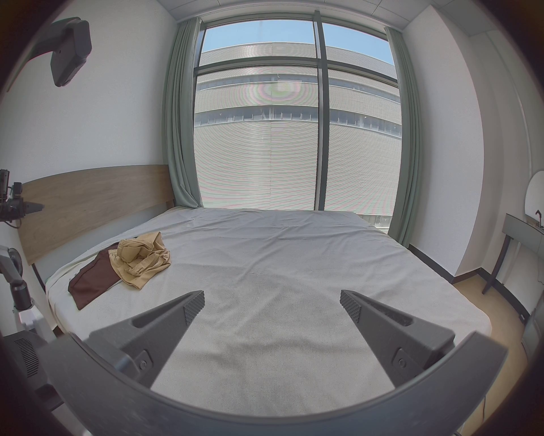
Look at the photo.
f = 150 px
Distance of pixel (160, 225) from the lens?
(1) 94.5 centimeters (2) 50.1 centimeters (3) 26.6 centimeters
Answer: 1
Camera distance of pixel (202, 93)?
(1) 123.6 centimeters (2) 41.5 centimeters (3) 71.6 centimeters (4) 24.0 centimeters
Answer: 1
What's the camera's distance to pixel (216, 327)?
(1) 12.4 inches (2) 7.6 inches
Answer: 1
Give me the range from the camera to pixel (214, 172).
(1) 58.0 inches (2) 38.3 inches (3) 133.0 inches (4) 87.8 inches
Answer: 1
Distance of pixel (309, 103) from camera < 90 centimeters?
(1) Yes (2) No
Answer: 2
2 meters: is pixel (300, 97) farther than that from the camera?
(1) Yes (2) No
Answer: 2
